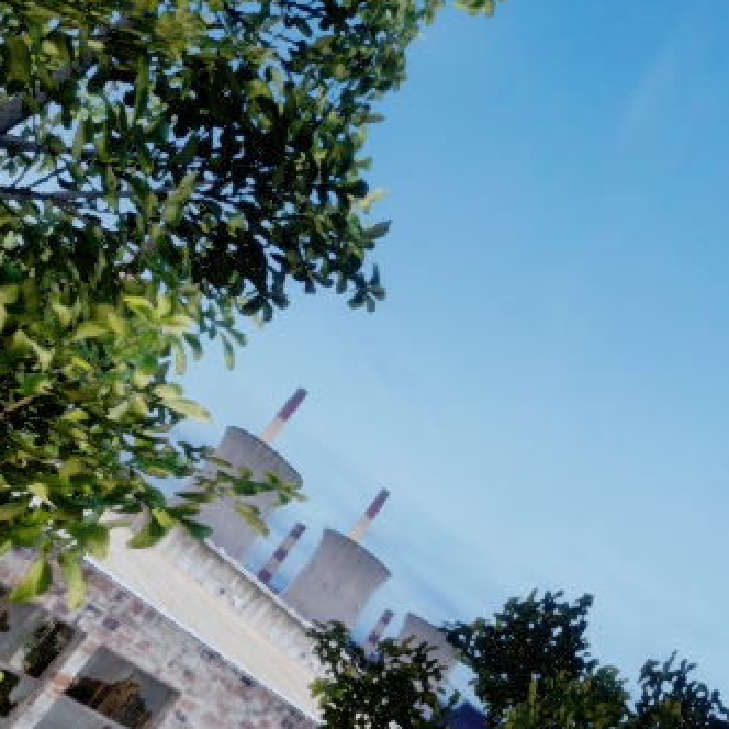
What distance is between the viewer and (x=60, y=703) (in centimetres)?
2070

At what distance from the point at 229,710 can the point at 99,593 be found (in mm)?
3249

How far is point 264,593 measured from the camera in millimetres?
39304

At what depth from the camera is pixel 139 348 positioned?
301cm

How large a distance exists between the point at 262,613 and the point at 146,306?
39314 millimetres

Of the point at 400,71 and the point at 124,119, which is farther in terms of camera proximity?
the point at 400,71

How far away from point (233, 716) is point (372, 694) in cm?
369

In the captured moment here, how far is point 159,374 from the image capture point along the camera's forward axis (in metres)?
6.56

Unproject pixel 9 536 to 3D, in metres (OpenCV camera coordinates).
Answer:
(-1.30, 0.64, 2.57)

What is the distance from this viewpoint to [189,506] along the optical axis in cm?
201

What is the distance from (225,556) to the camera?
3674 centimetres

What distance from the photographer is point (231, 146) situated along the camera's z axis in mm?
4056

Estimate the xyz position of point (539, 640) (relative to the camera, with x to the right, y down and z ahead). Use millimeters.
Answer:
(2109, 3346, 8353)

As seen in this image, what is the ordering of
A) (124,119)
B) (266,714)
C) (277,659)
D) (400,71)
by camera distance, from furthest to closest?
(277,659), (266,714), (400,71), (124,119)

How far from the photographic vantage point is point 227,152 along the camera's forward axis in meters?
4.42

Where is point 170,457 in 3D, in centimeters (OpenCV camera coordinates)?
(-79, 38, 286)

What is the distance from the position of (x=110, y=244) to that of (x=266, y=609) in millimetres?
37919

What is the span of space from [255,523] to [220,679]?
1005 cm

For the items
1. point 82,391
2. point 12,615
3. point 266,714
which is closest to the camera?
point 82,391

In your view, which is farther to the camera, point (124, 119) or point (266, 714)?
point (266, 714)

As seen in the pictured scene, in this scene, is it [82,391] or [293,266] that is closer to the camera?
[82,391]

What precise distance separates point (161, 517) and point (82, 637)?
7.87 m

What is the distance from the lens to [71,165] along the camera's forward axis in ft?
12.4
